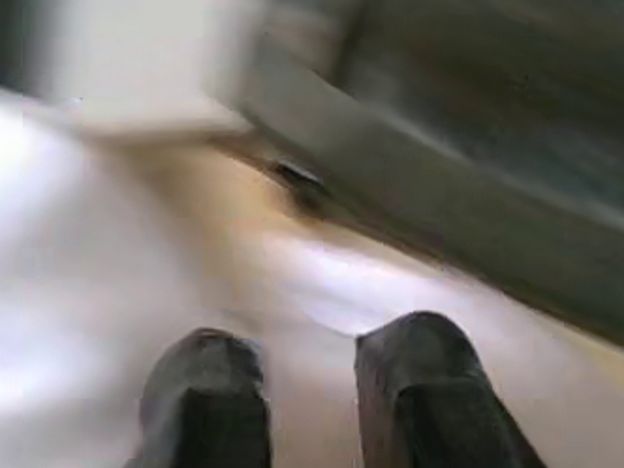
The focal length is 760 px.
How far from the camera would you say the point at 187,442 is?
64 mm

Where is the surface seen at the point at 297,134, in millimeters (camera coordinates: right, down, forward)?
(-8, -51, 401)

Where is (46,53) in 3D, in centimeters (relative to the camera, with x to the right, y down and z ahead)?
(-29.2, -19.7, 83.6)

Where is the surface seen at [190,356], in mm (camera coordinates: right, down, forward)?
(-14, 14, 86)

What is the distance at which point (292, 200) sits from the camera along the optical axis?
0.399m

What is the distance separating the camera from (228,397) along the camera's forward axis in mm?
70

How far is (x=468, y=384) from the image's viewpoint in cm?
7.5

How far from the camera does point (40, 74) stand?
83.7cm

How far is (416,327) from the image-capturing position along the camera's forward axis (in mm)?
91

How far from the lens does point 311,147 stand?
0.398m

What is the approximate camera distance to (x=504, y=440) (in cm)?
6.8

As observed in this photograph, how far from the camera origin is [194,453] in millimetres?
63
